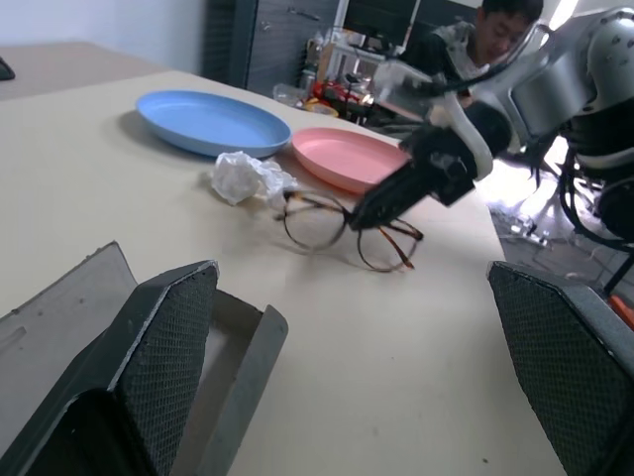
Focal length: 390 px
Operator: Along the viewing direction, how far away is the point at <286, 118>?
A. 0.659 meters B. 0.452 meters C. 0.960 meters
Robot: A. 0.659 meters
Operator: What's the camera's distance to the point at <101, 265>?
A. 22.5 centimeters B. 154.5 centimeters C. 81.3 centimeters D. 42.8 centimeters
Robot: A. 22.5 centimeters
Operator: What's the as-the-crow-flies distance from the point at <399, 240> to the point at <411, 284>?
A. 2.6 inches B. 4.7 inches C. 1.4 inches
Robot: A. 2.6 inches
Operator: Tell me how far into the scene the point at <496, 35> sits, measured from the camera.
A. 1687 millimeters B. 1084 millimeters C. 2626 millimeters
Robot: B. 1084 millimeters
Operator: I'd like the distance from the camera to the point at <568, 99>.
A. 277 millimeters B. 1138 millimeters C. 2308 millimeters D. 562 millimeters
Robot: A. 277 millimeters
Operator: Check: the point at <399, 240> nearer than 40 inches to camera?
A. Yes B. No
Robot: A. Yes
